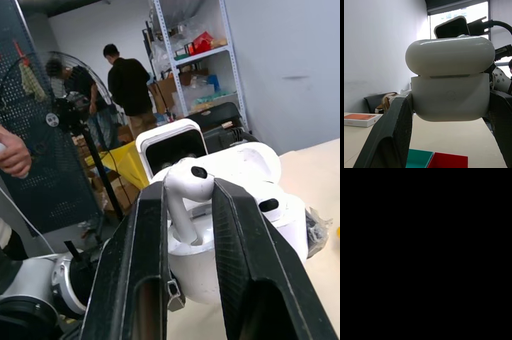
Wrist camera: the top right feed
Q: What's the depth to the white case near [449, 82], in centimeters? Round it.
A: Around 9 centimeters
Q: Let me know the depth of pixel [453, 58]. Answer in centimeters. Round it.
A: Around 8 centimeters
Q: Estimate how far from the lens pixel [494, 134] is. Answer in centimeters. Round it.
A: Around 8 centimeters
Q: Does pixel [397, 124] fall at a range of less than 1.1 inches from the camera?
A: No
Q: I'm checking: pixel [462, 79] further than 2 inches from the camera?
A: Yes
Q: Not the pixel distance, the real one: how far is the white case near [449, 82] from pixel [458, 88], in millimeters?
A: Around 6 millimeters
